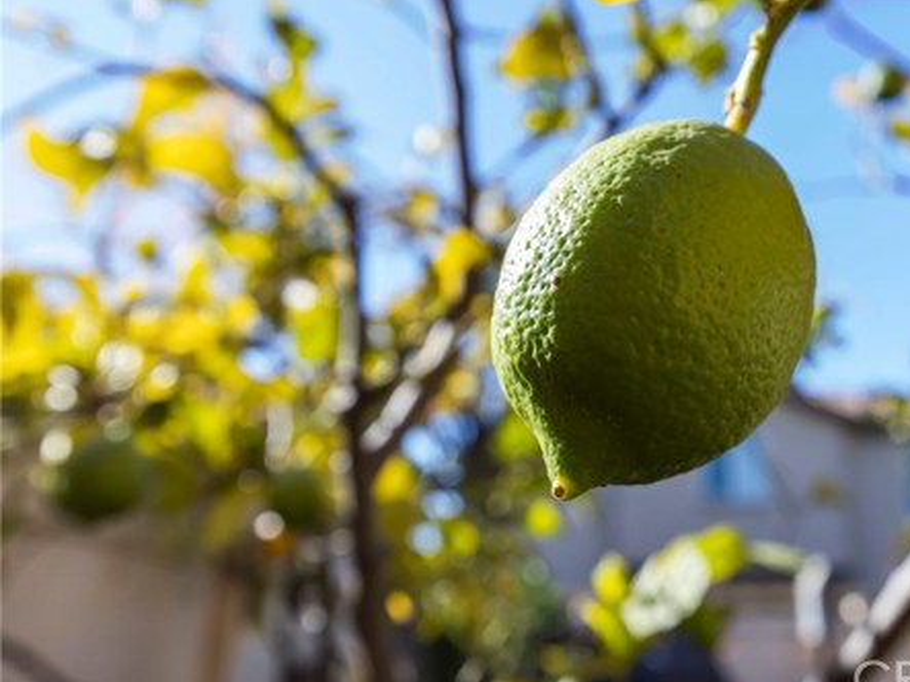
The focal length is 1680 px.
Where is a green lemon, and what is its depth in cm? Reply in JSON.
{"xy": [654, 302], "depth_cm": 31.8}
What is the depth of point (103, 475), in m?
0.801
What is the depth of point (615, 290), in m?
0.319
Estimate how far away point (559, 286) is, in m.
0.324
